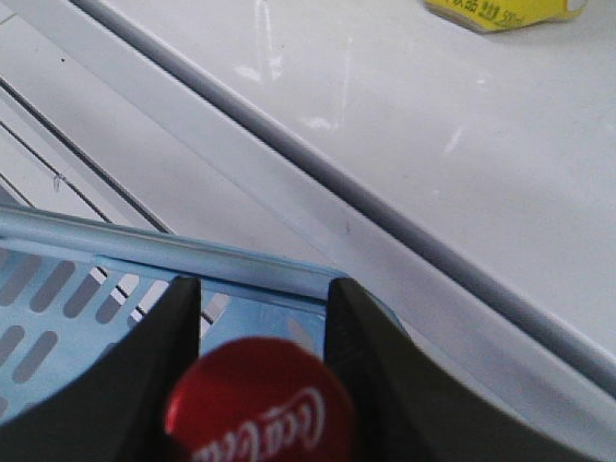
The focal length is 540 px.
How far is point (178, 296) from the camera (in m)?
0.107
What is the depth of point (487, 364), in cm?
18.3
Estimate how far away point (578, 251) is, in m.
0.175
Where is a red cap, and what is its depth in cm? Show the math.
Pixel: (261, 406)
Opposite edges: (169, 399), (348, 399)
Span in pixels = 348 - 169 = 179 px
Real span ≈ 2.5 cm
Depth = focal length · real span / span in pixels = 540 · 2.5 / 179 = 7.5 cm
